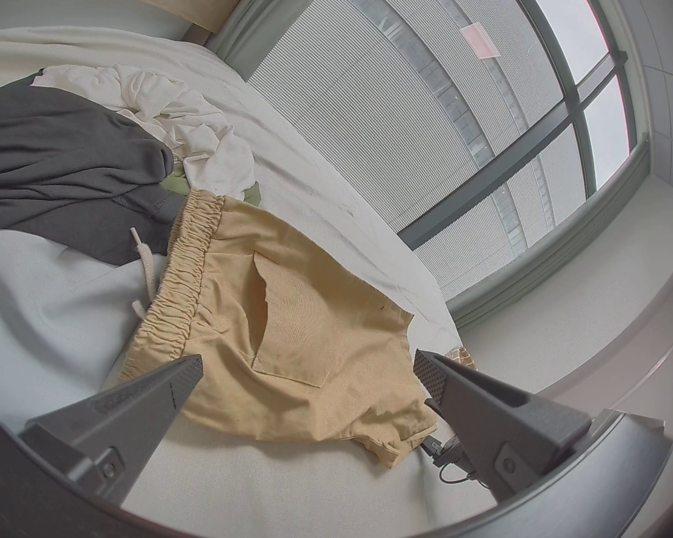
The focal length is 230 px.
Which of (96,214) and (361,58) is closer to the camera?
(96,214)

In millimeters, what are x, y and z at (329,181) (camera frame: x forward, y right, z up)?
(768, -22, 306)

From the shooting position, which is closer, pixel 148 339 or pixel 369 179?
pixel 148 339

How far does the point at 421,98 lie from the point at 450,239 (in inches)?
38.41

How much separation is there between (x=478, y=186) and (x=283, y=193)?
1.318m

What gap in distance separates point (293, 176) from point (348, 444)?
20.49 inches

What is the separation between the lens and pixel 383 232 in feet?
3.333

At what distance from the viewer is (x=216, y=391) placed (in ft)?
0.426

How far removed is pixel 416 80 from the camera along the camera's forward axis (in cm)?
92.2

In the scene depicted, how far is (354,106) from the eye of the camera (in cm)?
101.1

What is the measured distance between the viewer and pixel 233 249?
0.628 ft

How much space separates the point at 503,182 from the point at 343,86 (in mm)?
1089

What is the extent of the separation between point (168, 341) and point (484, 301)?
2.047 m

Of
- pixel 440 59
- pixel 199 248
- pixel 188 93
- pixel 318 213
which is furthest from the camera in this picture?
pixel 440 59

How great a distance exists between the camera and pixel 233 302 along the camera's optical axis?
0.168m

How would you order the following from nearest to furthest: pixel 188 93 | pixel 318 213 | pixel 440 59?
pixel 188 93
pixel 318 213
pixel 440 59

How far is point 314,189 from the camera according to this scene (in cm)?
57.4

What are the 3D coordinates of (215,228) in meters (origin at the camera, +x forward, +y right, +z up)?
(0.175, -0.103, 0.033)

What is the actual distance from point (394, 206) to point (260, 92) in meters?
1.014

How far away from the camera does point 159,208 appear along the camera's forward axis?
15.6 cm

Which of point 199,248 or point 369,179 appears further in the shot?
point 369,179

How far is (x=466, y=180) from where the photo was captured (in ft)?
4.257

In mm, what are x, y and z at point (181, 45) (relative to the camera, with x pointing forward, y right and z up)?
(431, -500, 749)
